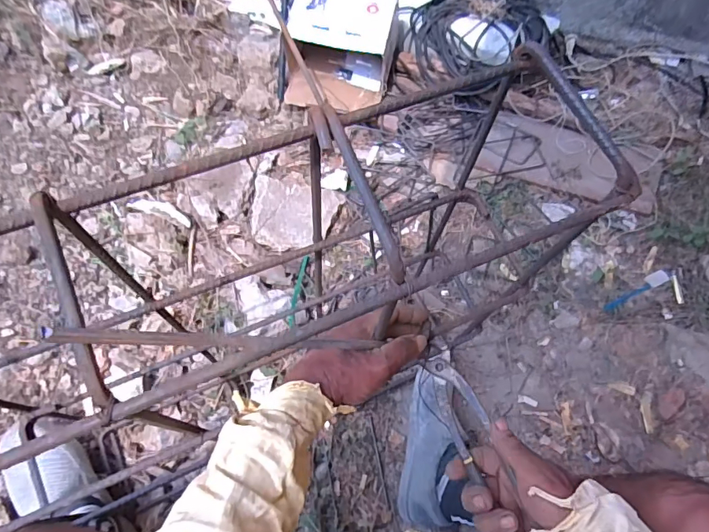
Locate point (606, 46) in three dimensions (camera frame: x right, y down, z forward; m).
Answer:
(0.663, -0.572, 1.217)

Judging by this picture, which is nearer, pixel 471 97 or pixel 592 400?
pixel 592 400

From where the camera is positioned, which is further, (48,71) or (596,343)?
(48,71)

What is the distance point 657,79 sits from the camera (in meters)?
1.134

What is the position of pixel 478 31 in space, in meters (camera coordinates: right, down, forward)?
(0.298, -0.554, 1.131)

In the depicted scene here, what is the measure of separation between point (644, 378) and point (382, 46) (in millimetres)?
842

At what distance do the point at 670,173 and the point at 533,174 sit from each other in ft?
0.929

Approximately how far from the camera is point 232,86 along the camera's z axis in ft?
3.705

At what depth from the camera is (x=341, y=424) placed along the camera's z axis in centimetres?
79.9

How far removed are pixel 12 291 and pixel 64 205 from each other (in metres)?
0.736

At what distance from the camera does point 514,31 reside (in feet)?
3.650

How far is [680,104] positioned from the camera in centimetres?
108.3

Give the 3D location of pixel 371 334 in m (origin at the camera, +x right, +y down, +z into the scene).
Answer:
(0.017, 0.063, 0.420)

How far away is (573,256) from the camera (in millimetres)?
942

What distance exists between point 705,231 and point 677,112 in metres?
0.347

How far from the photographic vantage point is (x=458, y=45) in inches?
44.25

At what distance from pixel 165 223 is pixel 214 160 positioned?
68.1 cm

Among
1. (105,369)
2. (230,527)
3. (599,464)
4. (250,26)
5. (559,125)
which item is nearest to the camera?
(230,527)

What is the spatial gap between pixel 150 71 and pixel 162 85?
46 mm

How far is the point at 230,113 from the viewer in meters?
1.099

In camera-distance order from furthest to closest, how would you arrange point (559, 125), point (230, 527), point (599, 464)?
point (559, 125) > point (599, 464) > point (230, 527)

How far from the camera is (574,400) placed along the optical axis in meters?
0.793
